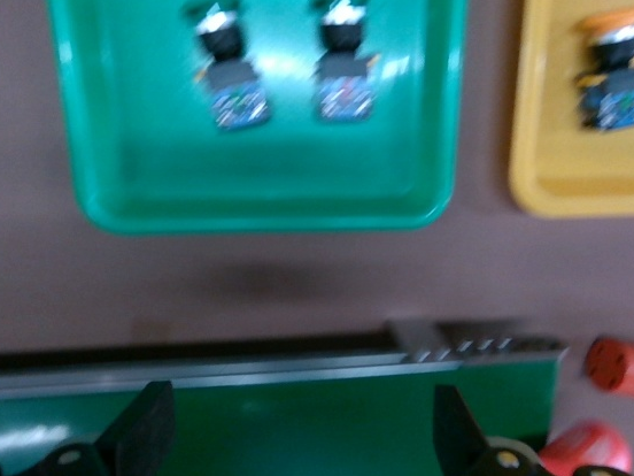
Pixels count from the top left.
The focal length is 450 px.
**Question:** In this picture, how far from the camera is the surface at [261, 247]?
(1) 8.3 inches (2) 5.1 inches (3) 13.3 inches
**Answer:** (3)

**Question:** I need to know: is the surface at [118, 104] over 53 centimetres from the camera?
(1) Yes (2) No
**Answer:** (2)

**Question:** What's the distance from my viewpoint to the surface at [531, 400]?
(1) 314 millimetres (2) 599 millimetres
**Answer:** (1)

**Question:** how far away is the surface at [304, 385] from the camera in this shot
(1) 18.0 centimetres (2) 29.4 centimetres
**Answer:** (2)

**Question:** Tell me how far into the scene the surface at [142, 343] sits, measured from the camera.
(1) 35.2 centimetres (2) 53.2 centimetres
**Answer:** (1)

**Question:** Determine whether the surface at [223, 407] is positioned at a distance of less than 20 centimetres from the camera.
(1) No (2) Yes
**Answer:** (1)

